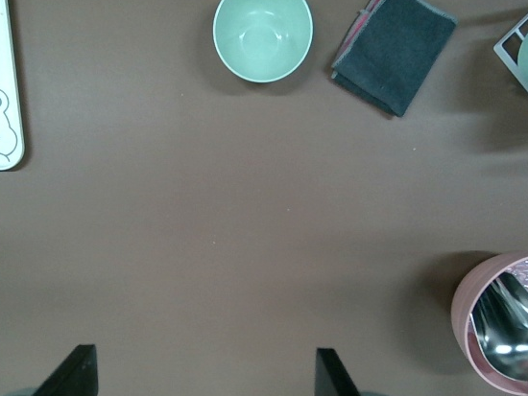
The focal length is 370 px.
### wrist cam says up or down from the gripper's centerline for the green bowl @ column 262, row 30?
Up.

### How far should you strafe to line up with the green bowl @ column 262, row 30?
5.1 cm right.

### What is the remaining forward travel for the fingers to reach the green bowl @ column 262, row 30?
Around 34.5 cm.

